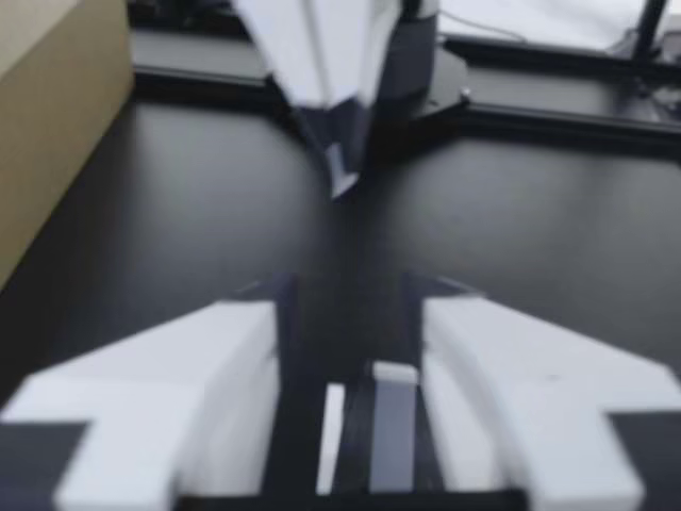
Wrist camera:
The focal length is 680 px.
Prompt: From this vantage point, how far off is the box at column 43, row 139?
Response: In camera coordinates, the box at column 43, row 139 has a depth of 473 mm.

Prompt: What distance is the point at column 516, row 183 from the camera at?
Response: Measured from the camera, the point at column 516, row 183 is 592 mm away.

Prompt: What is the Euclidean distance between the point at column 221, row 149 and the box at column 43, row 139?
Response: distance from the point at column 221, row 149 to the box at column 43, row 139 is roughly 155 mm

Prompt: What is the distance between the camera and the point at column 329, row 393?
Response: The z-distance from the camera to the point at column 329, row 393 is 405 mm.

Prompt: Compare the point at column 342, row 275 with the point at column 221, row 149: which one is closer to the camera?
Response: Between the point at column 342, row 275 and the point at column 221, row 149, the one closer to the camera is the point at column 342, row 275.

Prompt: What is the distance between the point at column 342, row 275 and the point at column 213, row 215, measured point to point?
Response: In the real scene, the point at column 342, row 275 and the point at column 213, row 215 are separated by 116 mm, point to point.

